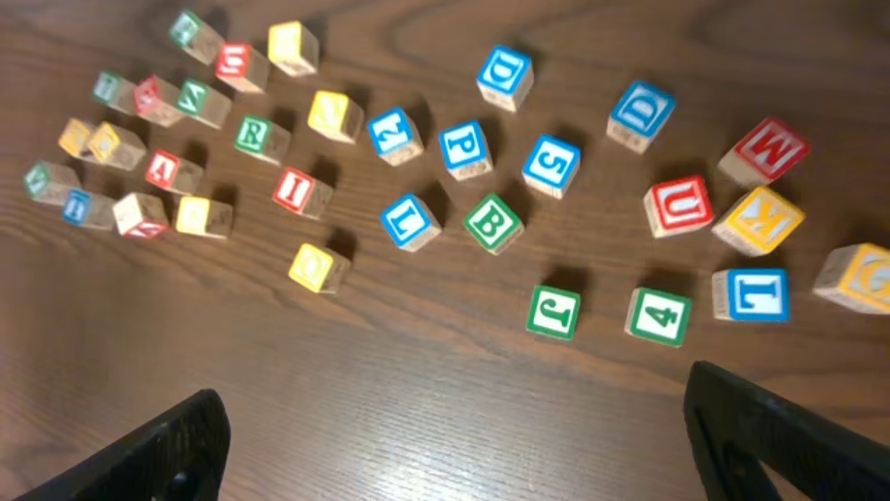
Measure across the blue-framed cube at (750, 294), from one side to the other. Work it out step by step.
Real span ≈ 3.1 cm
Edge pixels: (750, 269), (750, 322)
Span in pixels = 322 - 269 = 53 px
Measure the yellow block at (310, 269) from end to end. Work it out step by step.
Real span ≈ 3.0 cm
Edge pixels: (303, 284), (320, 249)
Span in pixels = √((320 - 303)² + (284 - 249)²) = 39 px
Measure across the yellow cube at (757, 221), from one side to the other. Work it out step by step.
Real span ≈ 3.3 cm
Edge pixels: (737, 202), (780, 244)
Span in pixels = √((780 - 737)² + (244 - 202)²) = 60 px
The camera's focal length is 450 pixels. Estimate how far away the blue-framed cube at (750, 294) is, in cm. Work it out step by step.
Depth = focal length × real span / span in pixels = 450 × 3.1 / 53 = 26.3 cm
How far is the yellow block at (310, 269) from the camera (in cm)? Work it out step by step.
Depth = focal length × real span / span in pixels = 450 × 3.0 / 39 = 34.6 cm
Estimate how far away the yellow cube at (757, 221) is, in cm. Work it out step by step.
Depth = focal length × real span / span in pixels = 450 × 3.3 / 60 = 24.8 cm
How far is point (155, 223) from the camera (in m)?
0.414
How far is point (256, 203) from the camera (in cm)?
40.4
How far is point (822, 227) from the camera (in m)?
0.282
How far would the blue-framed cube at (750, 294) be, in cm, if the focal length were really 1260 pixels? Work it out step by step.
Depth = focal length × real span / span in pixels = 1260 × 3.1 / 53 = 73.7 cm
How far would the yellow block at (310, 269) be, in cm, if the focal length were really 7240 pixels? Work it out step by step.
Depth = focal length × real span / span in pixels = 7240 × 3.0 / 39 = 556.9 cm
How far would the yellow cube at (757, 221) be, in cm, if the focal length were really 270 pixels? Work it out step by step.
Depth = focal length × real span / span in pixels = 270 × 3.3 / 60 = 14.8 cm
